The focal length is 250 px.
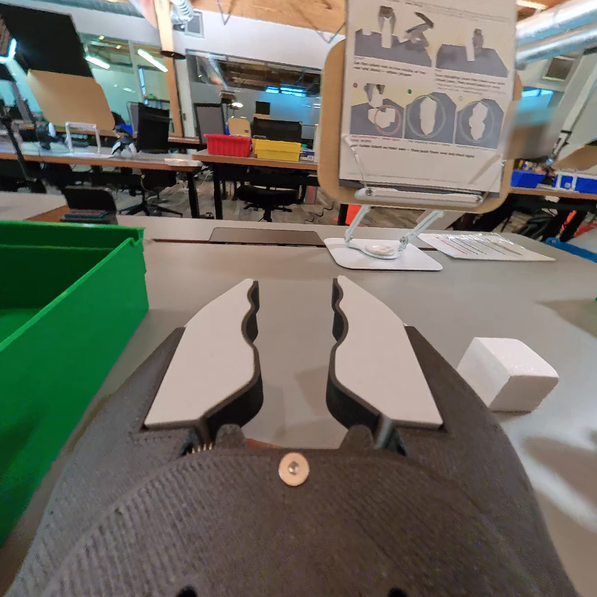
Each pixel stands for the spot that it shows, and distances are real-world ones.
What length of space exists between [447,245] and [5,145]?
2625 millimetres

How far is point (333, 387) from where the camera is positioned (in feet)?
0.237

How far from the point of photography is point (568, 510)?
17.2 cm

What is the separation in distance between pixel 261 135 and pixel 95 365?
254.6 centimetres

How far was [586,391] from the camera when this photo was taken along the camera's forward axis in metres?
0.265

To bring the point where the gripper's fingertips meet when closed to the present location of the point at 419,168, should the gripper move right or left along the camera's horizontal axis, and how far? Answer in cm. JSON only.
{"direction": "right", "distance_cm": 19.5}

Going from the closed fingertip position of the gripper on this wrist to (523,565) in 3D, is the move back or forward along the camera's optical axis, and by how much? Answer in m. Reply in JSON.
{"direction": "back", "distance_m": 0.103}

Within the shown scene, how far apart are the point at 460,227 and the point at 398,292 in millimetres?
2595

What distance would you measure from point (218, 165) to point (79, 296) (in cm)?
184.4

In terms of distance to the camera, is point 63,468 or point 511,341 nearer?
point 63,468

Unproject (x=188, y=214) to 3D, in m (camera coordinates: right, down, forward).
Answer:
(-1.364, -1.037, 3.099)

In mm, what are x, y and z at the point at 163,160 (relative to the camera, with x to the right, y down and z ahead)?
(-880, -897, 1632)

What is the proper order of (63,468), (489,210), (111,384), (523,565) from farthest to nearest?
(489,210) > (111,384) > (63,468) > (523,565)

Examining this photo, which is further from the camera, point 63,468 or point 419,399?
point 63,468

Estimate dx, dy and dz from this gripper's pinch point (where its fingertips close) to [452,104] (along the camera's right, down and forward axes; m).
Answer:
(0.246, -0.298, 0.254)

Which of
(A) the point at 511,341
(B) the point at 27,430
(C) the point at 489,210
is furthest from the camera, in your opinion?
(C) the point at 489,210

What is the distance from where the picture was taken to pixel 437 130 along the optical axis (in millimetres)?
399

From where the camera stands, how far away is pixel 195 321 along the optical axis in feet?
0.313

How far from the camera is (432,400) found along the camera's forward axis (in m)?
0.067

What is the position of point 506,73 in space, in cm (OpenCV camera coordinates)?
(33.8, -36.4, 40.6)

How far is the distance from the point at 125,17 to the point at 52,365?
7.827 metres

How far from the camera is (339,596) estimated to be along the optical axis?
0.119 feet

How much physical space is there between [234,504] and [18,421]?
0.170 meters

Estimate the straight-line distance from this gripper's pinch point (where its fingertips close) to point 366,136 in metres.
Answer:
0.358

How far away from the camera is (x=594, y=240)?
2.392m

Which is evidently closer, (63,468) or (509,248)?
(63,468)

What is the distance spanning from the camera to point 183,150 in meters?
3.868
